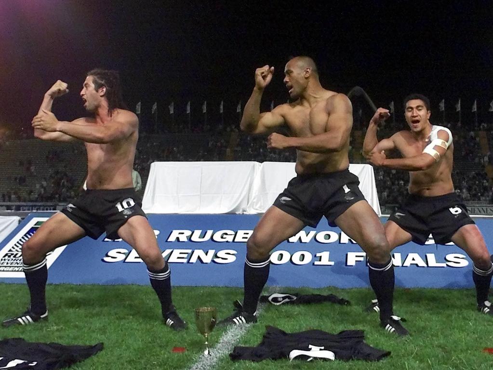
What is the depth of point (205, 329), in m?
3.307
